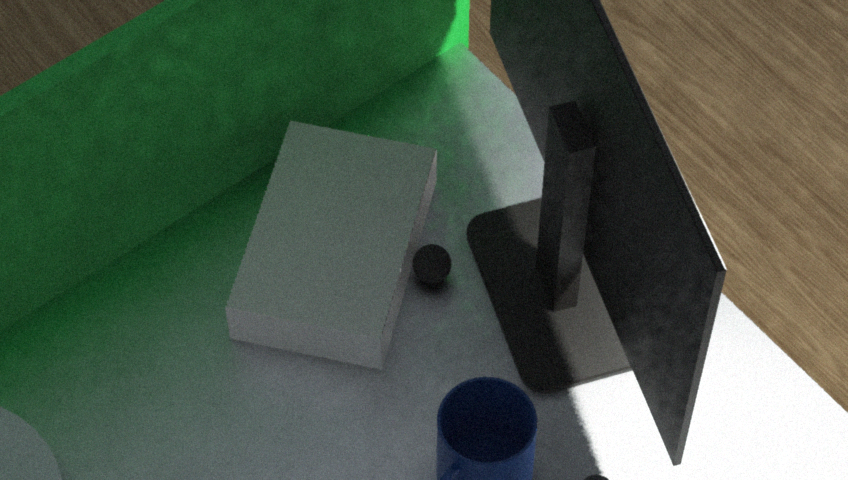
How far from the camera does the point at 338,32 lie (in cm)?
200.5

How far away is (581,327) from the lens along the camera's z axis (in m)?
1.962

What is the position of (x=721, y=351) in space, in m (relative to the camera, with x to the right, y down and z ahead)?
(0.297, 0.111, 1.958)

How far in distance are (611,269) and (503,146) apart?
326mm

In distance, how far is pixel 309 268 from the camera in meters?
1.942

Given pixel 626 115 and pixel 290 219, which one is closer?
pixel 626 115

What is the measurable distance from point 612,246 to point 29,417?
59.6 cm

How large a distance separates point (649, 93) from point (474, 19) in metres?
0.298

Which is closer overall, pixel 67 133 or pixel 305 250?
pixel 67 133

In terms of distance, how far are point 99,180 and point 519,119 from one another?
47.4 centimetres

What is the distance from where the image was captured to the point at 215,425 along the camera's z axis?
1.914m

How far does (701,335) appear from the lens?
5.202 feet

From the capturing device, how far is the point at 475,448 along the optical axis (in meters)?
1.894

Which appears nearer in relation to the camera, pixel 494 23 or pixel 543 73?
pixel 543 73

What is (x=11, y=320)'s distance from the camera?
1973mm

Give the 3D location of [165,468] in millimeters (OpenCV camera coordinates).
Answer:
(-248, 220, 1888)

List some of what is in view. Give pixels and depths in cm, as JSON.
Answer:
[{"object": "monitor", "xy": [600, 217], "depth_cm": 180.3}, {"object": "box", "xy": [333, 245], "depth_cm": 195.7}]

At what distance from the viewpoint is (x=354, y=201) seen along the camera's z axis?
198.7cm
